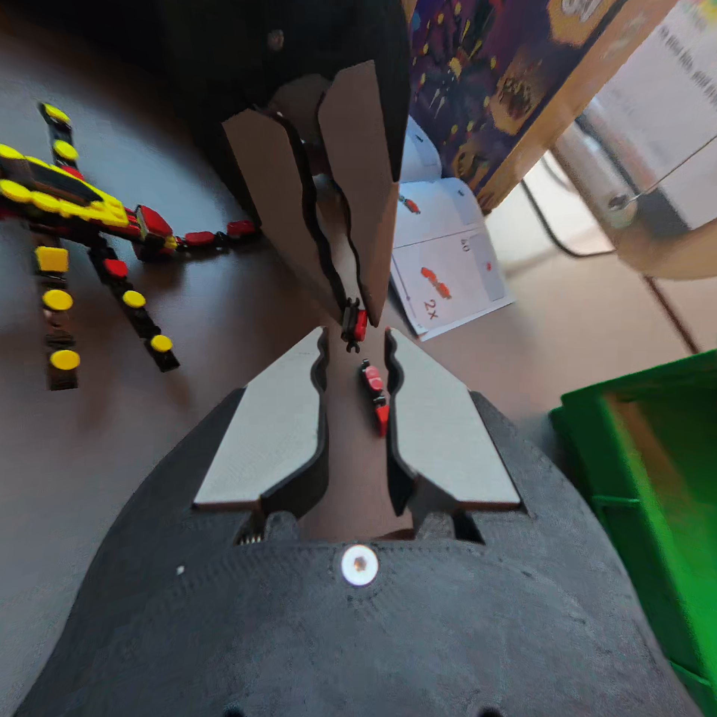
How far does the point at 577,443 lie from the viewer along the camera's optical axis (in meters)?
0.188

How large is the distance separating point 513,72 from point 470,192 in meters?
0.072

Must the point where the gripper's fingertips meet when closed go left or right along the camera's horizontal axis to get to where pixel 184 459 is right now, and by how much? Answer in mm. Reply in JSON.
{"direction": "left", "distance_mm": 41}

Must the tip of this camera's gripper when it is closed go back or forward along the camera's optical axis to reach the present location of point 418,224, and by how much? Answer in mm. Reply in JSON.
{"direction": "forward", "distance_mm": 72}

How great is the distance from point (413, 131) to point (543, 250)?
0.531 ft

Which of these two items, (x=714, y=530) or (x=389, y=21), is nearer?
(x=389, y=21)

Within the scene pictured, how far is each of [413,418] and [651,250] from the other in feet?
0.844

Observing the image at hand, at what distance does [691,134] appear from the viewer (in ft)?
0.648

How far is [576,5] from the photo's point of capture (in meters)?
0.158

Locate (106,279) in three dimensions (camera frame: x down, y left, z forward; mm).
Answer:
(-37, 116, 139)

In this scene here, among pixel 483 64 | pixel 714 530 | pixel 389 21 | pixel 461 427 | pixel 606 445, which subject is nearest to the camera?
pixel 461 427

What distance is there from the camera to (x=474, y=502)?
6.4 cm

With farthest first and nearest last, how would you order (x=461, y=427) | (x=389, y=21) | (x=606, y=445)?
(x=606, y=445), (x=389, y=21), (x=461, y=427)

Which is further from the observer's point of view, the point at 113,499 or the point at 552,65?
the point at 552,65

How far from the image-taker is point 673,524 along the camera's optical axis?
22.6 cm

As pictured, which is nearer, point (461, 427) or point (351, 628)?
point (351, 628)

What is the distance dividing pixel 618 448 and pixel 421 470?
0.163 metres

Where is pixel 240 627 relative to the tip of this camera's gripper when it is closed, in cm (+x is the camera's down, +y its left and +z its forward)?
(5.2, 1.6, -11.0)

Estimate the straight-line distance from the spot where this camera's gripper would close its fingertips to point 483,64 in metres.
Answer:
0.215

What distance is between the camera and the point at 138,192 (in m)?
0.183

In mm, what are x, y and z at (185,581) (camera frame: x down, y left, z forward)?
(35, 27, 48)

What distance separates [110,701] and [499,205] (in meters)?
0.355

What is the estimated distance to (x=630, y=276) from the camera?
12.48 inches

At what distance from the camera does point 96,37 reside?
0.206m

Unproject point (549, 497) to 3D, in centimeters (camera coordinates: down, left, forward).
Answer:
(3.0, -4.1, 6.4)

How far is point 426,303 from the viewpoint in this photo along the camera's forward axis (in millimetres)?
219

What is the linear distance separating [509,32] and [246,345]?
253mm
